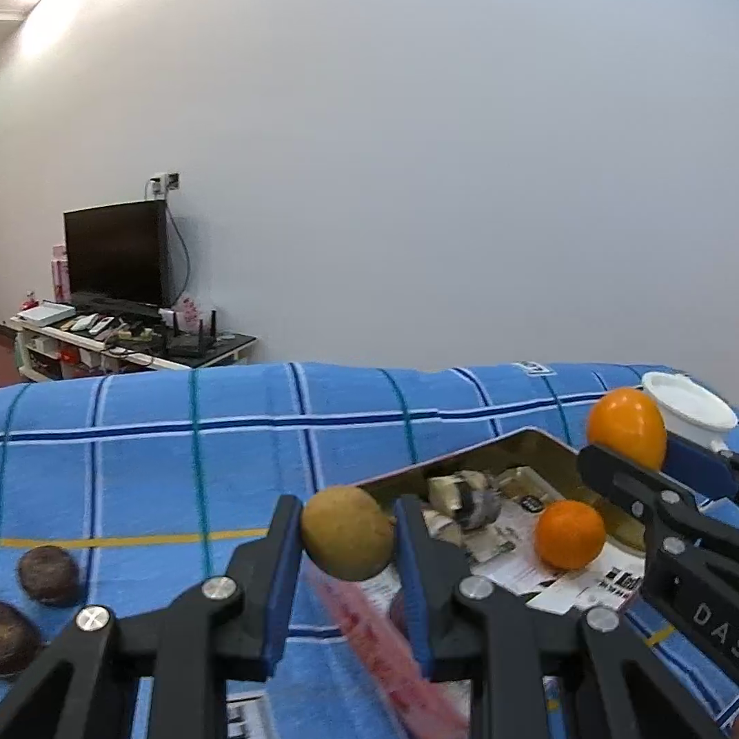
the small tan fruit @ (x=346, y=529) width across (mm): 23
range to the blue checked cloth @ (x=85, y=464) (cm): 25.4
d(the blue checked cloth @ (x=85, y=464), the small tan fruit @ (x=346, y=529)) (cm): 23.6
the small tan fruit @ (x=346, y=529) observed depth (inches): 4.2
